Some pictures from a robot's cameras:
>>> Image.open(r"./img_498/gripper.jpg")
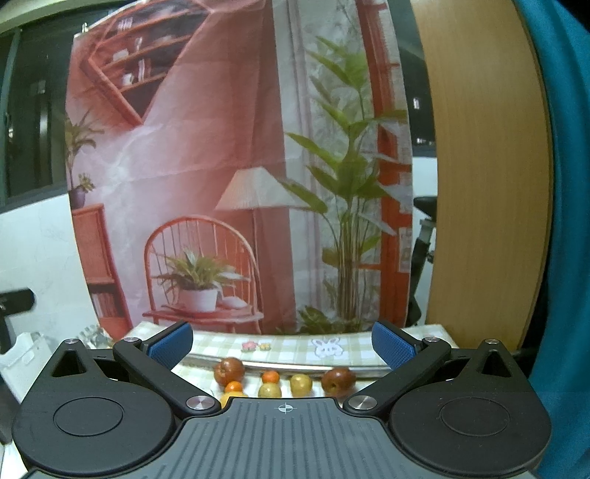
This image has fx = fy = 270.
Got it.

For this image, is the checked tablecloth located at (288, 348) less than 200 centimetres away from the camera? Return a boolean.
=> True
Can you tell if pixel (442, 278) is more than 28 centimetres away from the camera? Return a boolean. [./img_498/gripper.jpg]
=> True
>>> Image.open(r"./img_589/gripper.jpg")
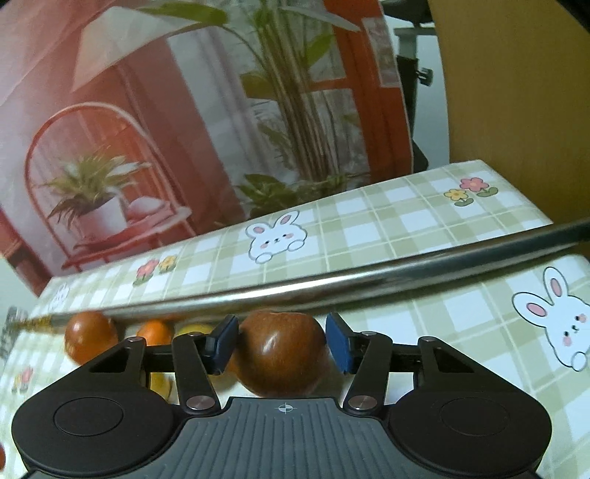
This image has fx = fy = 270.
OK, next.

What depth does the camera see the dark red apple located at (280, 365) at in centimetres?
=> 11.5 centimetres.
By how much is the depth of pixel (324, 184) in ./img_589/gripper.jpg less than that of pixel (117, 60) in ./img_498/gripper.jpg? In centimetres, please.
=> 11.1 centimetres.
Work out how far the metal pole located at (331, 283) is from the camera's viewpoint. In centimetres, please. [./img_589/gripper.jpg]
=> 21.3 centimetres.
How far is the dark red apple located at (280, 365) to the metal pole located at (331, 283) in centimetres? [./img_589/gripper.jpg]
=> 10.9 centimetres.
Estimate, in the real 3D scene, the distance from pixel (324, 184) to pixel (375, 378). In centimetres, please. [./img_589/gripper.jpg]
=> 52.2 centimetres.
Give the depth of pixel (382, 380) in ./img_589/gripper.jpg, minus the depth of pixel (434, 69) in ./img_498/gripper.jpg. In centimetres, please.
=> -42.7 centimetres.
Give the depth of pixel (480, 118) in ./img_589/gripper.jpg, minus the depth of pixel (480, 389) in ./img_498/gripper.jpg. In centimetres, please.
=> 22.4 centimetres.
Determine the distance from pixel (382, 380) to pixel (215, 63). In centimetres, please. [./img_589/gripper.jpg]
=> 51.3 centimetres.
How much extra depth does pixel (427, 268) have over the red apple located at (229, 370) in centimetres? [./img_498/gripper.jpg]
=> 56.4 centimetres.
